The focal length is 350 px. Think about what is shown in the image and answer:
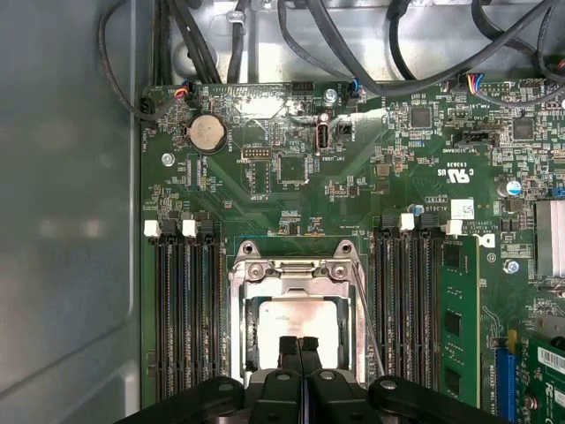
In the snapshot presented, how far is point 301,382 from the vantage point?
113 millimetres

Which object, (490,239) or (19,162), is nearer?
(19,162)

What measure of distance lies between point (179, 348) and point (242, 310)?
4.2 cm

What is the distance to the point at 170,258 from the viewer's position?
0.654ft

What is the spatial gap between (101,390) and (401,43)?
254 millimetres

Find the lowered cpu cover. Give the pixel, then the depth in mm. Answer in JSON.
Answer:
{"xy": [264, 273], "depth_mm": 194}

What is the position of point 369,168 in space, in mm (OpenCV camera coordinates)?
(51, -27, 200)

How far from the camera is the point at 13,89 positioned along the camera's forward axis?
115 millimetres

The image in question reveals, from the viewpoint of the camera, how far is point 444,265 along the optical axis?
0.186 metres

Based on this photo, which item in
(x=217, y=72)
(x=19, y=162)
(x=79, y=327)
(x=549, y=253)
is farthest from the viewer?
(x=217, y=72)

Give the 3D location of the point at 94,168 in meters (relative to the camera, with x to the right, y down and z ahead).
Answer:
(-0.087, -0.022, 0.162)

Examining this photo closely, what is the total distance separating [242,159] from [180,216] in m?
0.049

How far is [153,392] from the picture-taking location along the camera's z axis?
0.653 feet

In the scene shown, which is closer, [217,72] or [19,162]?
[19,162]

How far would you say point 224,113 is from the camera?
0.669 ft

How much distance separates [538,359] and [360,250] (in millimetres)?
99

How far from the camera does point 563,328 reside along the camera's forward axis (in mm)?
157

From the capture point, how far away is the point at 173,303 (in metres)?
0.200
